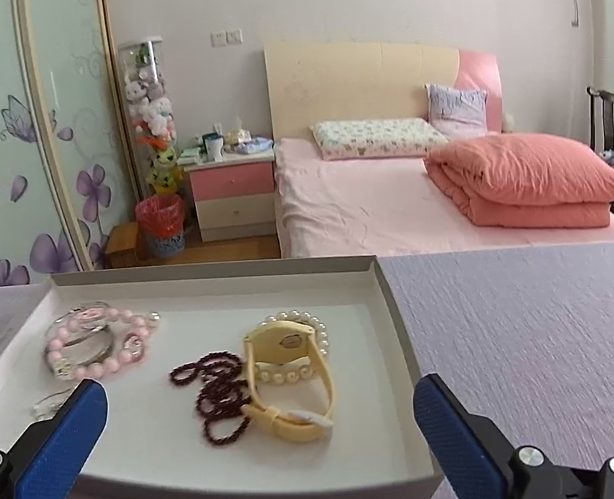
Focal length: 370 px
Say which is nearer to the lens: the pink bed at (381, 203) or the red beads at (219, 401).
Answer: The red beads is closer.
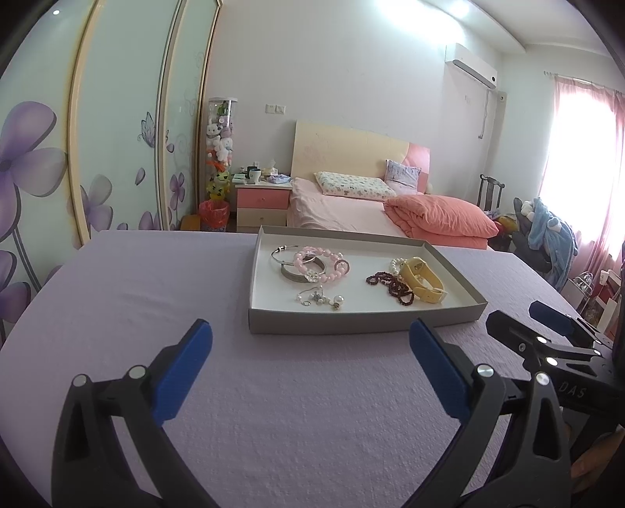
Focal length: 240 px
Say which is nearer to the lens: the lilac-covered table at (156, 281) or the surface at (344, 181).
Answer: The lilac-covered table at (156, 281) is closer.
